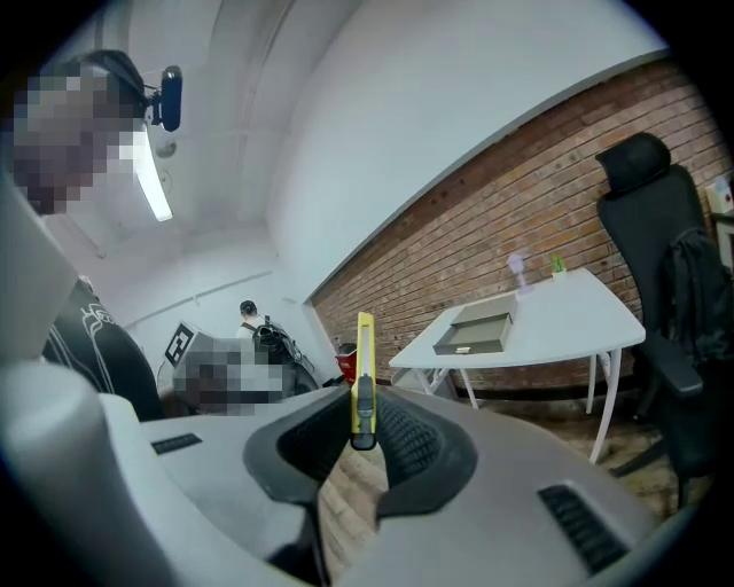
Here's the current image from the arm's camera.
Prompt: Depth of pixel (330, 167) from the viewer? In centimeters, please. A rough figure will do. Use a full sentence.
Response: Measured from the camera, pixel (330, 167) is 117 centimeters away.

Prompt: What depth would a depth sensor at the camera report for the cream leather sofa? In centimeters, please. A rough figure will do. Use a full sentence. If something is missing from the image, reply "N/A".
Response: N/A

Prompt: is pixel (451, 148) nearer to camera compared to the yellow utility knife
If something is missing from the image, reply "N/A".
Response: No

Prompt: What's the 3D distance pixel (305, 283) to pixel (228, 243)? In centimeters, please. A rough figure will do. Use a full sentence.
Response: As the crow flies, pixel (305, 283) to pixel (228, 243) is 154 centimeters.

